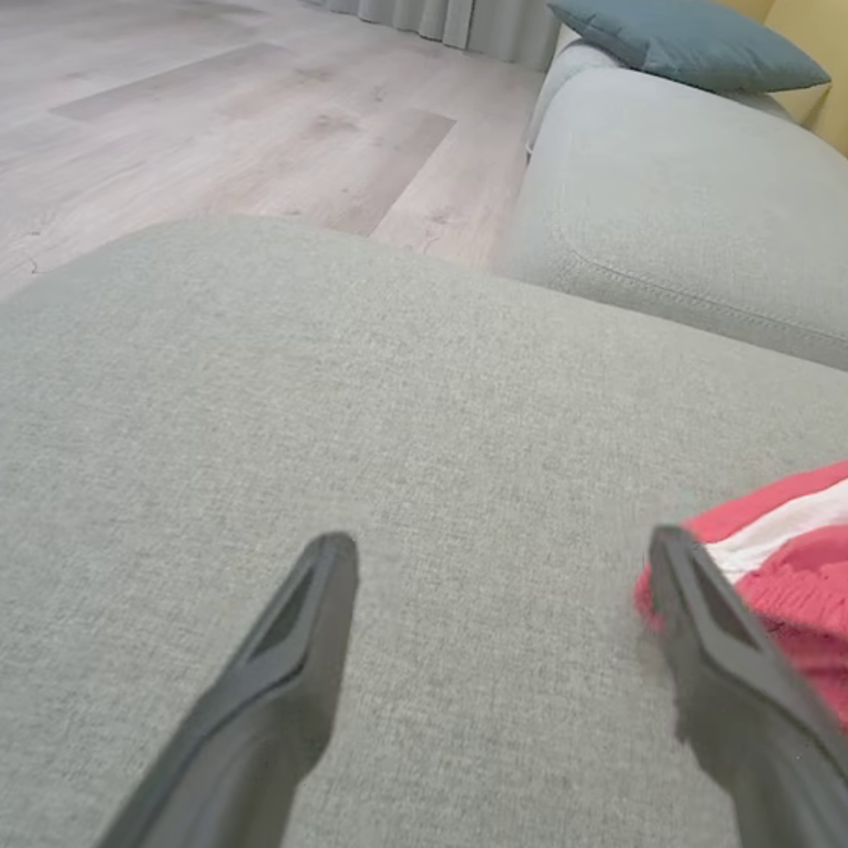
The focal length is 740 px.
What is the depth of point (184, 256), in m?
0.388
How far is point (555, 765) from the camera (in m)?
0.196
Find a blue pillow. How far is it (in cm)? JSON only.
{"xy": [684, 40], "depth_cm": 150.5}
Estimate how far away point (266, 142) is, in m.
1.673
